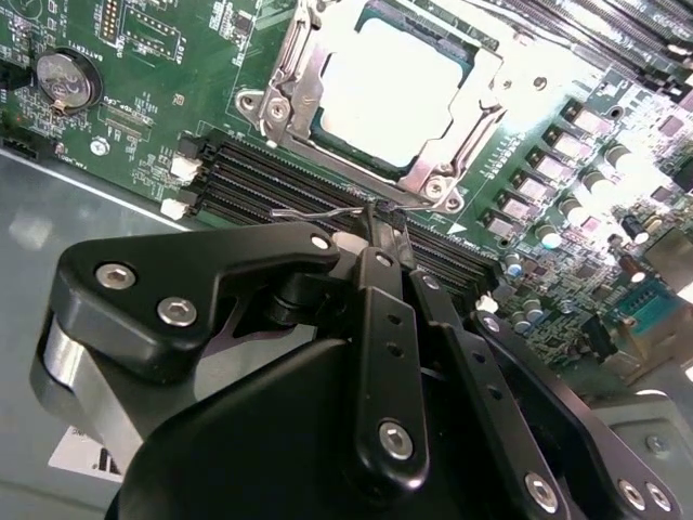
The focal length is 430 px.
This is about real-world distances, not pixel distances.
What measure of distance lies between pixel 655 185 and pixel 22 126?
266mm

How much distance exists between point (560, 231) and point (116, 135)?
0.644 feet

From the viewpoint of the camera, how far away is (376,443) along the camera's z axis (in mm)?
62

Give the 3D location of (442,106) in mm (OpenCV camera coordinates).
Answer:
(35, -55, 155)

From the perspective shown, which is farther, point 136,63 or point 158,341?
point 136,63

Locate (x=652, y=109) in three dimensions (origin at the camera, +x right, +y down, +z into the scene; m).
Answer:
(0.113, -0.055, 0.157)

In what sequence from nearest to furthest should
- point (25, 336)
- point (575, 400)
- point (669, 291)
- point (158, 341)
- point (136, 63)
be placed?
point (158, 341)
point (575, 400)
point (25, 336)
point (136, 63)
point (669, 291)

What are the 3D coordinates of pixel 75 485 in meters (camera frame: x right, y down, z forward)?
(-0.069, 0.058, 0.108)

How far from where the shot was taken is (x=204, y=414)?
0.204 ft

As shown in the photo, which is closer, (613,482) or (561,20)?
(613,482)

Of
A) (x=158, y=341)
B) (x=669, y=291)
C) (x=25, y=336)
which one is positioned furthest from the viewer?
(x=669, y=291)

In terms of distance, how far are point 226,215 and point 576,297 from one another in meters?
0.173

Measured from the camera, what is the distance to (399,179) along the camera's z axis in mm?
173

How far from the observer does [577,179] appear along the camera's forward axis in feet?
0.572

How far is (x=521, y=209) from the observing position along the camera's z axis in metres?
0.176

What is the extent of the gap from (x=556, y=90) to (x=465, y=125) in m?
0.035

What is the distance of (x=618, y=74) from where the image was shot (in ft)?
0.492

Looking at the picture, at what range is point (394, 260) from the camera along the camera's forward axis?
0.408ft

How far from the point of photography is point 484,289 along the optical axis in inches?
7.75

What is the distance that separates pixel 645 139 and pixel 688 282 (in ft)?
0.194

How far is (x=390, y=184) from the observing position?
6.99 inches

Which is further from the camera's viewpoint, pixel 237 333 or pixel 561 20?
pixel 561 20
